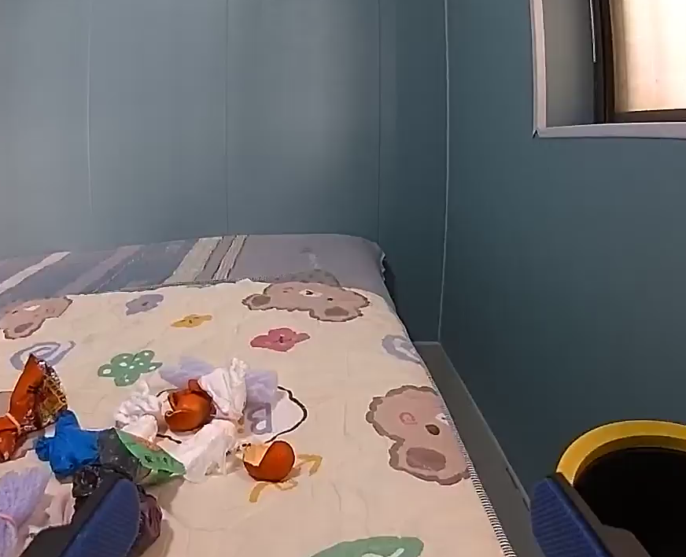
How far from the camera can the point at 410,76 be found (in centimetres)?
179.0

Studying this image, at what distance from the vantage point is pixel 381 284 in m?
1.258

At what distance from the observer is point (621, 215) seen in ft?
2.404

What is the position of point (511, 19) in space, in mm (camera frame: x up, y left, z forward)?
(729, -460, 1142)

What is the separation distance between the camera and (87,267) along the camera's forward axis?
152.2cm

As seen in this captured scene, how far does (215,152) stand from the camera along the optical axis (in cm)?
183.6

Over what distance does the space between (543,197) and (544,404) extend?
48.2 cm

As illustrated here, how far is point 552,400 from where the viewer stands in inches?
38.61

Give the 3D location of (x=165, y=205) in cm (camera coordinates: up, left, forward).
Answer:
(31.1, 72.1, 187.6)

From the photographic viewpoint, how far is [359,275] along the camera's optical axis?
1257 millimetres

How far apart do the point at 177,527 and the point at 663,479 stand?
0.479m

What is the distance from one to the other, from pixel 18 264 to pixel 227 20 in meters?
1.288

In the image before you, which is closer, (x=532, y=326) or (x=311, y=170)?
(x=532, y=326)

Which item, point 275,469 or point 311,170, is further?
point 311,170

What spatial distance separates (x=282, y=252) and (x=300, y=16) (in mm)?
973

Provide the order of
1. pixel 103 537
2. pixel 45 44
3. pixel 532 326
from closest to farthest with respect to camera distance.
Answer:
pixel 103 537
pixel 532 326
pixel 45 44

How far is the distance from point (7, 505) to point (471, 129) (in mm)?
1613

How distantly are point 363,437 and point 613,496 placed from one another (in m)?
0.274

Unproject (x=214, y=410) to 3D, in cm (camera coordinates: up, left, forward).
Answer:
(-14.9, 14.8, 52.4)

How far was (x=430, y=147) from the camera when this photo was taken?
186.2 centimetres

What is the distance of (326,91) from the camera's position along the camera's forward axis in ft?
5.899

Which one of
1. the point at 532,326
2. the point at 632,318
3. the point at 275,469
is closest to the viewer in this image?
the point at 275,469

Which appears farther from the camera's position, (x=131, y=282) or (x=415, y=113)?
(x=415, y=113)
